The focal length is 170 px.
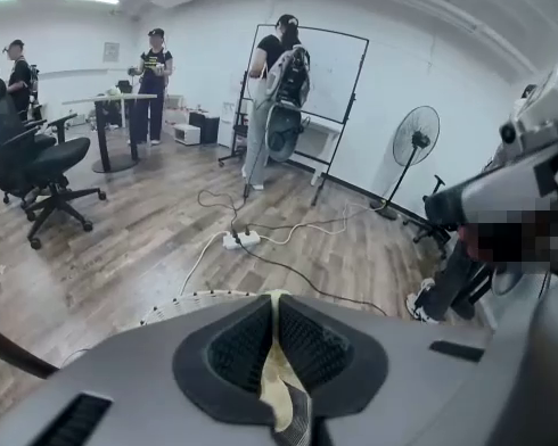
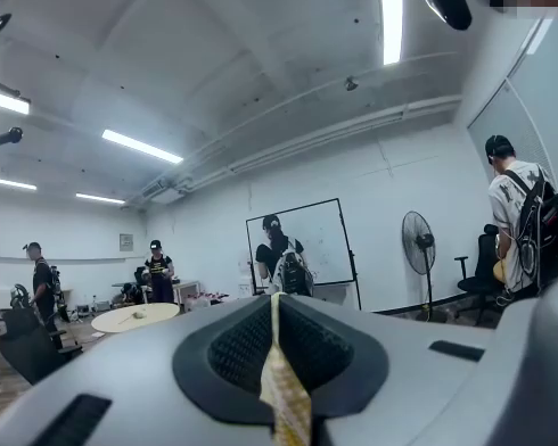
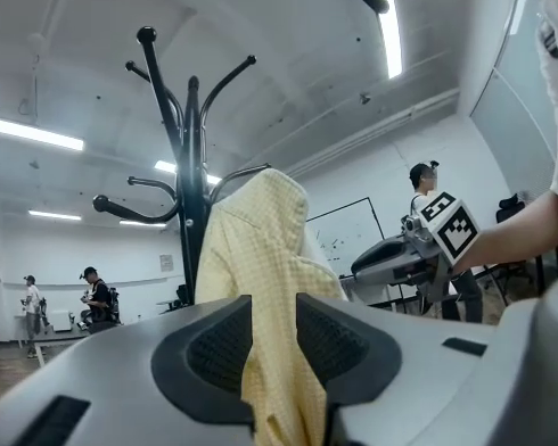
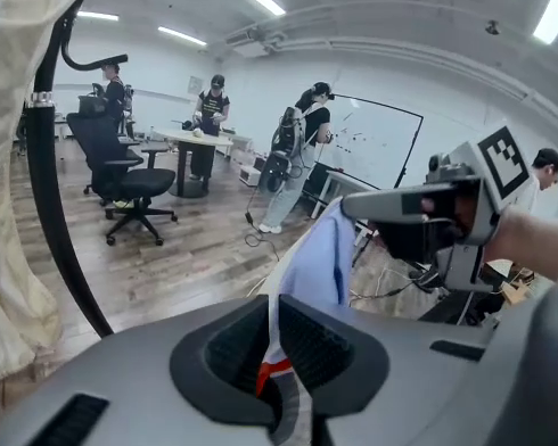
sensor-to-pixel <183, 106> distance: 4.2 m
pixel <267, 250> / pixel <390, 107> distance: 2.0 m
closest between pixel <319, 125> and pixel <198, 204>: pixel <319, 125>
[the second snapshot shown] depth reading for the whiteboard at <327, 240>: 1.8 m
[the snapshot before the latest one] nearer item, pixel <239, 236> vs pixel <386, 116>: pixel <239, 236>
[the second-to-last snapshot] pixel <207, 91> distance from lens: 2.0 m
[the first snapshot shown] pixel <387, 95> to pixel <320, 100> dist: 1.1 m
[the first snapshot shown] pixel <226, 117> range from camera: 2.4 m
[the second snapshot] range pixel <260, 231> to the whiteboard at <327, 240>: 0.8 m
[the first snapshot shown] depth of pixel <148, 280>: 0.7 m
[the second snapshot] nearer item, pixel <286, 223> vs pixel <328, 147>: pixel <286, 223>
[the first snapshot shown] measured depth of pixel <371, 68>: 1.6 m
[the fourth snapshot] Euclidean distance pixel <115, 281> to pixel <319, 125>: 2.0 m
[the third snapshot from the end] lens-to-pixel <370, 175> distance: 2.4 m
